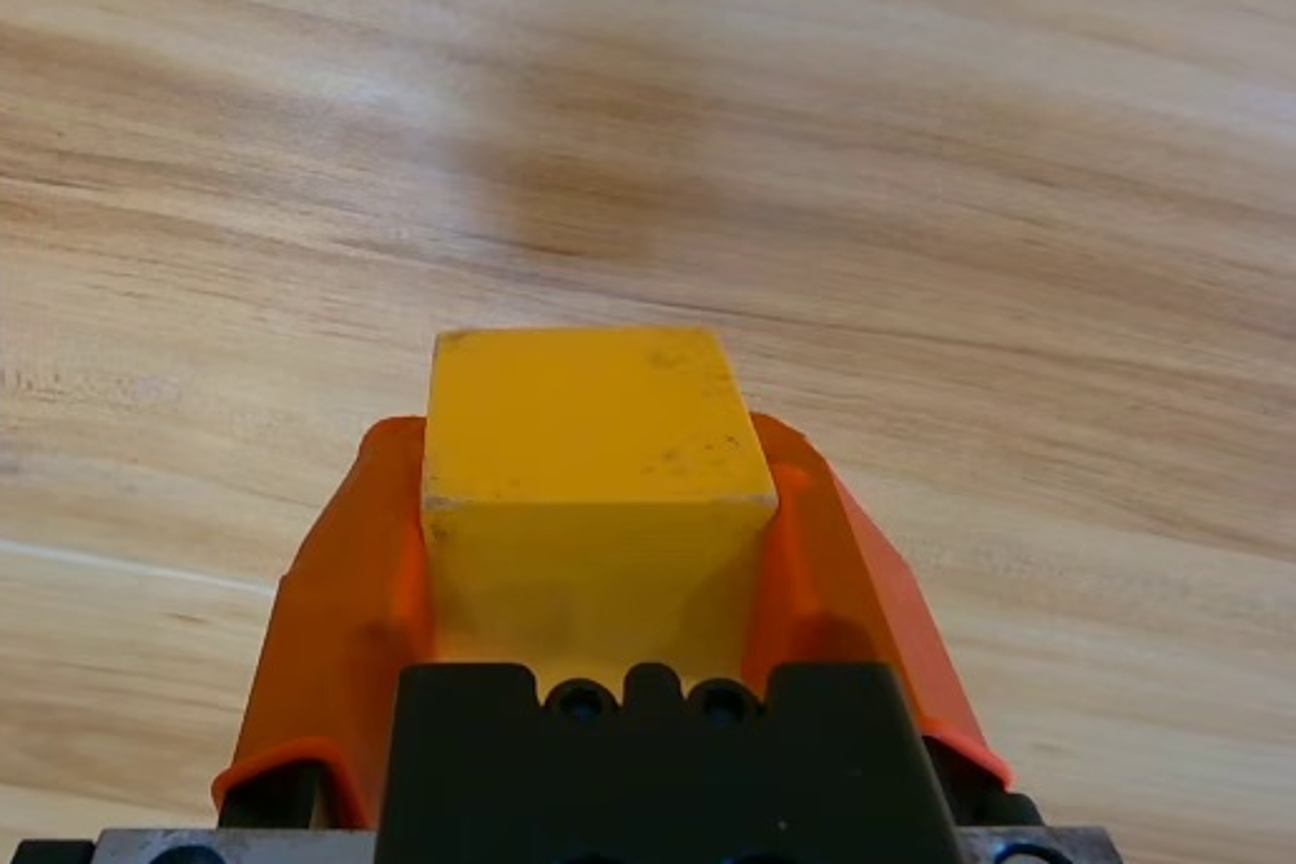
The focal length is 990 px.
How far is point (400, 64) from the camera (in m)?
0.19
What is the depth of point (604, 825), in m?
0.07
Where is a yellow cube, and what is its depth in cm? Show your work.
Position in the image: (599, 488)
Edge pixels: (423, 511), (774, 511)
Apparent size = 774 - 423 = 351 px
Real size ≈ 4.2 cm
Depth = focal length * real size / apparent size = 990 * 4.2 / 351 = 11.8 cm
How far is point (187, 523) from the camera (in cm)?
24.0
